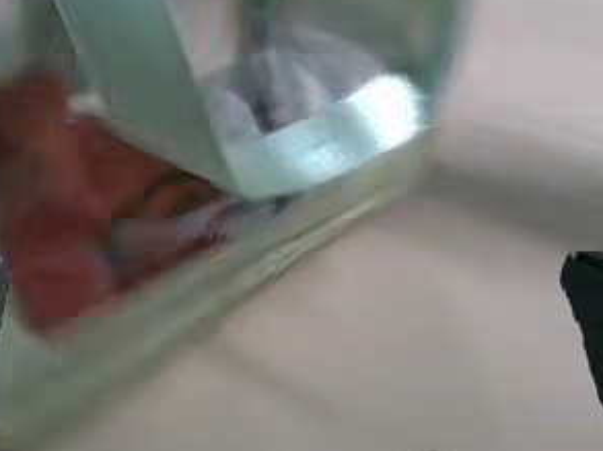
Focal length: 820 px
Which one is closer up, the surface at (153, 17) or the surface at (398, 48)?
The surface at (153, 17) is in front.
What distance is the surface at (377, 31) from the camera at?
Approximately 28.9cm.
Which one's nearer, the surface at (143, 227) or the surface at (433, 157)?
The surface at (143, 227) is closer.
